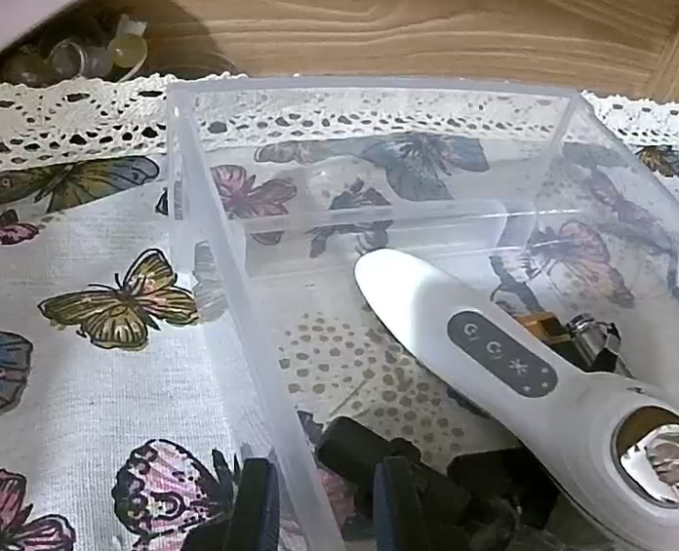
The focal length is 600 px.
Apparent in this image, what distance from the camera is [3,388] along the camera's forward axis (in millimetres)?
168

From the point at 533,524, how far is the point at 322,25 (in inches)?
11.90

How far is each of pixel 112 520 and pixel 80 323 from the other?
7.4 cm

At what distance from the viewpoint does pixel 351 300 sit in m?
0.224

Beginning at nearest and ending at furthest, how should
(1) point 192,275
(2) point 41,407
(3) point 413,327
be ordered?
1. (2) point 41,407
2. (3) point 413,327
3. (1) point 192,275

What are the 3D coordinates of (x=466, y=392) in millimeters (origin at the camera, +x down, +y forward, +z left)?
(36, 181, -40)

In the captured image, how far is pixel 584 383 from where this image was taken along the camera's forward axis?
16.6 centimetres

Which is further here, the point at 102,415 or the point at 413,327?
the point at 413,327

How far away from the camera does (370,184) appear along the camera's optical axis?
0.715 ft

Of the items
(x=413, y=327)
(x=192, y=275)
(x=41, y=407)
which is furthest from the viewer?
(x=192, y=275)

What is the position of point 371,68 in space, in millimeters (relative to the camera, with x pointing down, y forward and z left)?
(-137, 381, -21)

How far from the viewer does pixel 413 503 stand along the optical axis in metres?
0.096

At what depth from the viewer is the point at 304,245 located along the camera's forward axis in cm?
22.9

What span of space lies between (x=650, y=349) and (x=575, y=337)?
0.110 ft

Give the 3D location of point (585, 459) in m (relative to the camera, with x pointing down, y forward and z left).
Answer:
(0.048, 0.146, -0.067)

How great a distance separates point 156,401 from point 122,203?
93 mm

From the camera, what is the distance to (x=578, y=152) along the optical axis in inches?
8.94

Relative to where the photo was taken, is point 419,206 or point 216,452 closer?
point 216,452

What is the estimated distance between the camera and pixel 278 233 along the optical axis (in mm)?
222

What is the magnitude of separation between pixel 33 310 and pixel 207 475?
88mm

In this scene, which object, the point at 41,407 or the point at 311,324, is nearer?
the point at 41,407

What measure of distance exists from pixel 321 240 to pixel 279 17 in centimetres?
17.9

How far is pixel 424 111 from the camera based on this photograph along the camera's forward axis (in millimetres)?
201
